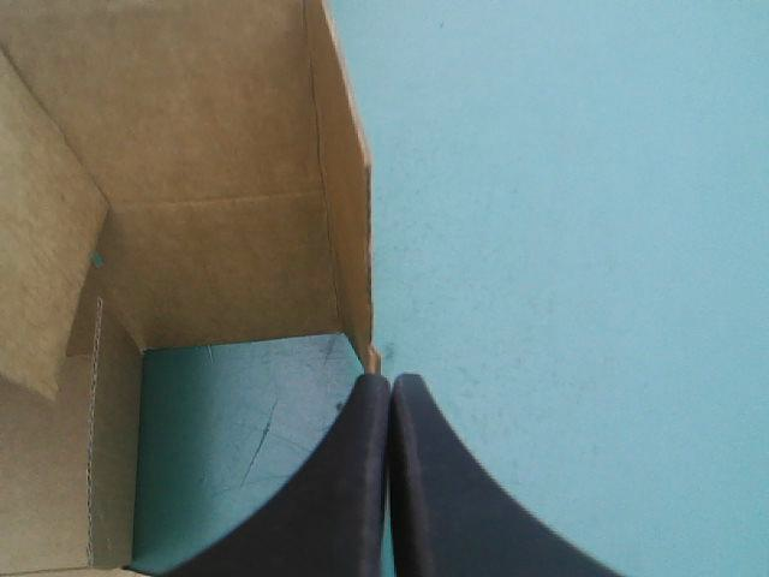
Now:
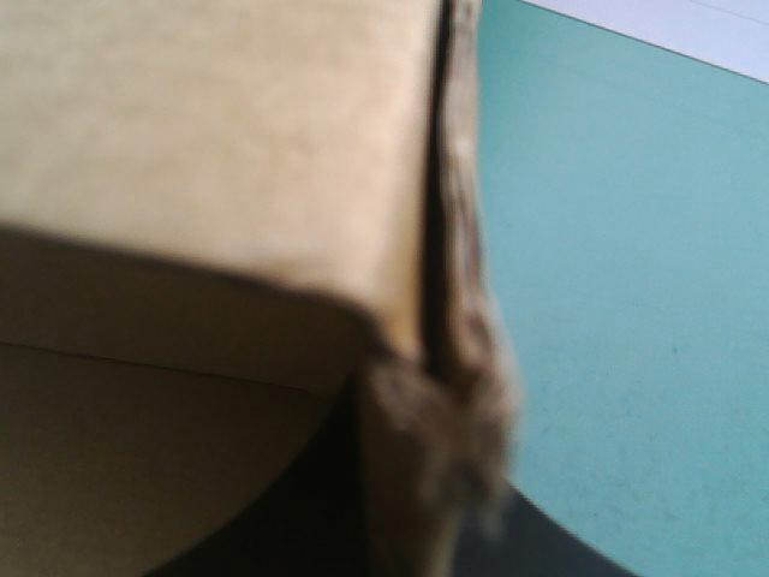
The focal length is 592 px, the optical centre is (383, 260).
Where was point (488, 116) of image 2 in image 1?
out of view
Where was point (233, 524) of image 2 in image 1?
on the gripper
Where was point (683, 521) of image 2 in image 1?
[378, 227]
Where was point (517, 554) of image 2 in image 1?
on the gripper
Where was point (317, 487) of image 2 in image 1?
on the gripper
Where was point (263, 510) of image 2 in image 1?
on the gripper
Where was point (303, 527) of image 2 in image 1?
on the gripper
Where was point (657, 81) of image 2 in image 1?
out of view
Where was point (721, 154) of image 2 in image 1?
out of view
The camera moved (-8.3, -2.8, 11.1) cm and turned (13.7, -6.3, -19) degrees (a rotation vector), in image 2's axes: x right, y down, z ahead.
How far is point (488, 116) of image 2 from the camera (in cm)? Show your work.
Match in image 1: out of view, so can't triangulate
Depth by eye ≈ 32.8 cm
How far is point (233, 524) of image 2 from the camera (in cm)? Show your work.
Match in image 1: it moves with the camera, so can't triangulate
Depth by eye ≈ 7.0 cm
